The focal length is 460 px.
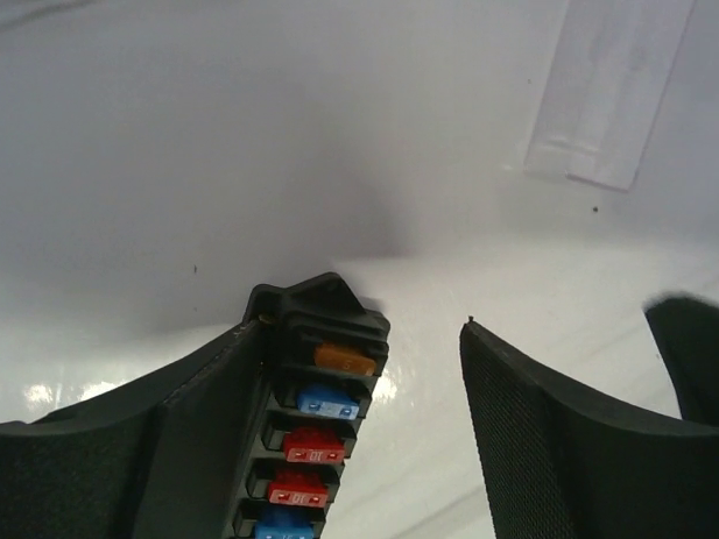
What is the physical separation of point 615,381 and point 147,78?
0.810 ft

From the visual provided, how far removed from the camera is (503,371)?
10.5 centimetres

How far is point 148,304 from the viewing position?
0.476 feet

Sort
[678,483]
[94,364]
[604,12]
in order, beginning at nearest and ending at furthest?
1. [678,483]
2. [94,364]
3. [604,12]

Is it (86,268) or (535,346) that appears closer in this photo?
(86,268)

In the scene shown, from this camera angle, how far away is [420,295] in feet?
0.586

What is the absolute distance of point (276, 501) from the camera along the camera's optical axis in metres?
0.147

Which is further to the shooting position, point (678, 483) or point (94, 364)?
point (94, 364)

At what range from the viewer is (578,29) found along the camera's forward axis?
171 millimetres

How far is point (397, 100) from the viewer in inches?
6.09

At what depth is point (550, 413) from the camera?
0.258 ft

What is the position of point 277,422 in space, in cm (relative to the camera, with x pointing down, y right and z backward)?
(4.9, -2.6, -14.5)

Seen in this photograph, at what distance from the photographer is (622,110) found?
0.188 meters

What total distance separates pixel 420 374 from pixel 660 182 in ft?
0.464

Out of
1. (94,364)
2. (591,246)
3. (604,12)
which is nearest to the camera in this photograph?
(94,364)

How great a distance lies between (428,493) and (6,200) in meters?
0.198

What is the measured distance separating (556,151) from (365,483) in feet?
0.525

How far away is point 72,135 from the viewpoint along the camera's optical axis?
126mm

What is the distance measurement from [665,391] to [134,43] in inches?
11.68

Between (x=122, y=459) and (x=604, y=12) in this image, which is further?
(x=604, y=12)

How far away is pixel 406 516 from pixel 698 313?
0.149 meters

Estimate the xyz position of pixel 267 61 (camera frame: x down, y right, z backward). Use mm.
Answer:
(-63, -28, -138)

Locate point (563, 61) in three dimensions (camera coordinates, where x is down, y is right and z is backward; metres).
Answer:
(-0.079, 0.078, -0.172)
